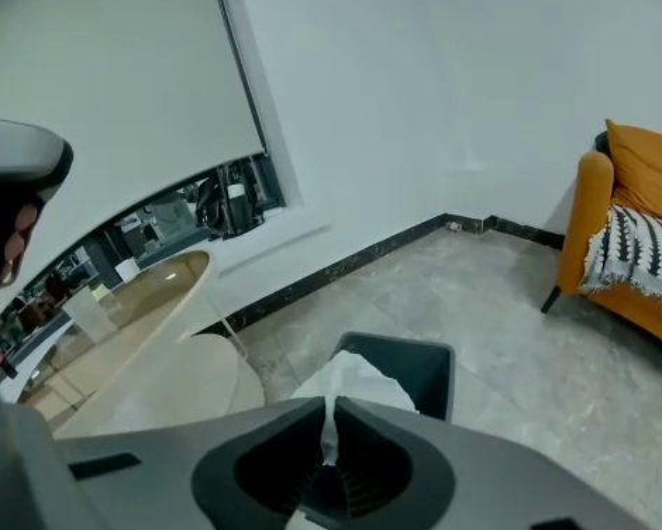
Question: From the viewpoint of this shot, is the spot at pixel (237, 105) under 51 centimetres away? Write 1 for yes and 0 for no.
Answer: 0

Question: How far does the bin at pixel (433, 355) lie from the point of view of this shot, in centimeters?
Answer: 28.6

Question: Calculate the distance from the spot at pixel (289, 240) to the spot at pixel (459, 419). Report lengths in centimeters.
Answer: 83.0

